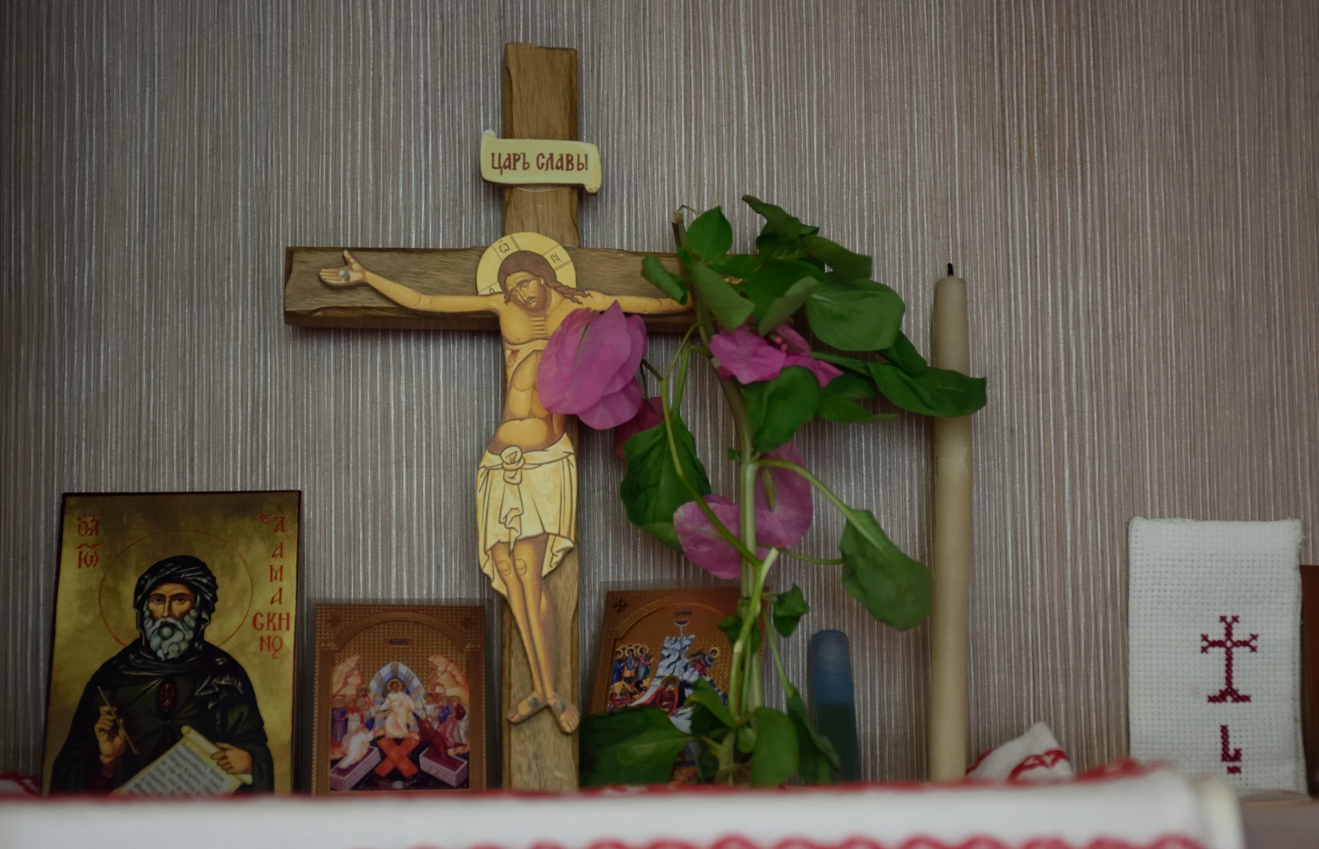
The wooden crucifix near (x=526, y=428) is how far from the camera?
about 19.3 in

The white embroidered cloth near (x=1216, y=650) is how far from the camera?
about 21.0 in

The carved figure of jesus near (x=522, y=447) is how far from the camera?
about 19.3 in

